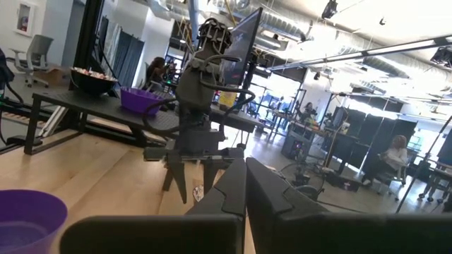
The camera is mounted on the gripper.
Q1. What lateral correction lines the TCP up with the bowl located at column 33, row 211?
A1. Left 10.7 inches.

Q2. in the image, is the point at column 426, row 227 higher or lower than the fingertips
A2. Lower.

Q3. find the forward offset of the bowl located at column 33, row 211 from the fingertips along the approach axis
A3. 6.2 inches.

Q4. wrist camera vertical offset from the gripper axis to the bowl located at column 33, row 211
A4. Down 6.4 inches.

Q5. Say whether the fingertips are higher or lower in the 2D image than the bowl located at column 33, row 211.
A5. Higher.

